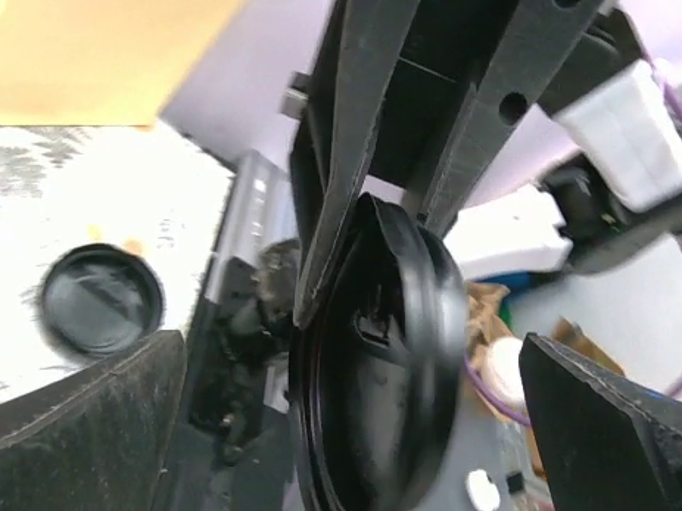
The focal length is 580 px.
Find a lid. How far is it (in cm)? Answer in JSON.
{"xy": [102, 296], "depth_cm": 45.7}
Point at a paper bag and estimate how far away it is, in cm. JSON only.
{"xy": [69, 19], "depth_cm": 43.3}
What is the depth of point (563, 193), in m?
0.489
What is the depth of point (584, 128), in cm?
35.5
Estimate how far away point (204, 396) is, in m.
0.499
